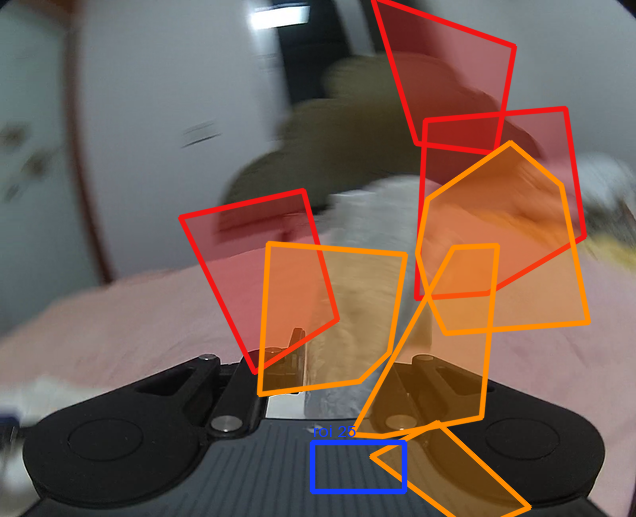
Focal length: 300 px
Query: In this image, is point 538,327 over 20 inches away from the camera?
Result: nope
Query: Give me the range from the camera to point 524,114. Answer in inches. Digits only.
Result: 49
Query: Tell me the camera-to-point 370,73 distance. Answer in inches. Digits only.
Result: 47
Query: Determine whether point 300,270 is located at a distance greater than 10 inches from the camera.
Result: yep
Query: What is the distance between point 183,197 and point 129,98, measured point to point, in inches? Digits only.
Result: 27
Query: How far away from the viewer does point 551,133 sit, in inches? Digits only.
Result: 50
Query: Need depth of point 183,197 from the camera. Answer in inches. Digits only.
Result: 55
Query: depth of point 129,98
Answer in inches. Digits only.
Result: 46
